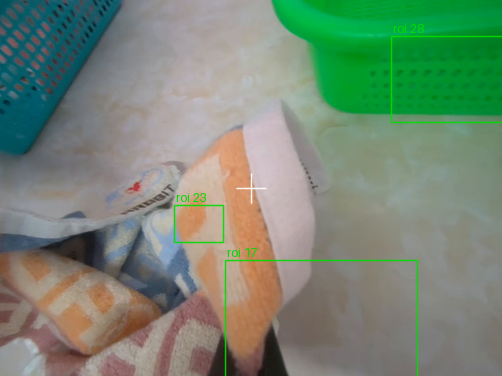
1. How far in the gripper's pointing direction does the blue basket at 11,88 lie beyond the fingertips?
208 millimetres.
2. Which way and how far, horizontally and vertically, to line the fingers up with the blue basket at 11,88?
253 millimetres to the left and 65 millimetres up.
